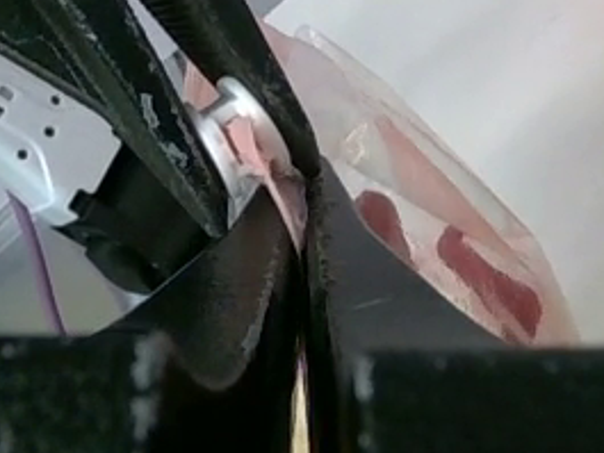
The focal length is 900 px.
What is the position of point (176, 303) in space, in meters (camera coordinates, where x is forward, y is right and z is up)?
(0.100, -0.014, -0.008)

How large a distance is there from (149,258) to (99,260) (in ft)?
0.100

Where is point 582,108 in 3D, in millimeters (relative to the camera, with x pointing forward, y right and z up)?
(522, 166, 70)

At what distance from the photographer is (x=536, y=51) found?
0.572 m

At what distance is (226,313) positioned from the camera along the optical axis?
97 mm

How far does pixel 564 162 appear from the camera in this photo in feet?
1.669

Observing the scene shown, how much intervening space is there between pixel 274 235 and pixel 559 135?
0.427 meters

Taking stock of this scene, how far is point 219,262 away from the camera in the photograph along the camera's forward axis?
0.115 m

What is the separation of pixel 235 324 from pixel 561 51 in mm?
508

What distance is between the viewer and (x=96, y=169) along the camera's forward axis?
1.643ft

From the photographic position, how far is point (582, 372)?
0.035m

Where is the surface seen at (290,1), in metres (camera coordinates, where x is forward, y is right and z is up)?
(0.804, -0.011, 0.208)

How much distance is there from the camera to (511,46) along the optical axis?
58.9 cm

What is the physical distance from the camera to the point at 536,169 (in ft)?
1.706

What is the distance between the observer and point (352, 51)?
27.52 inches

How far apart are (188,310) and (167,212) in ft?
1.380

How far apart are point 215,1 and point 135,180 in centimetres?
39.2
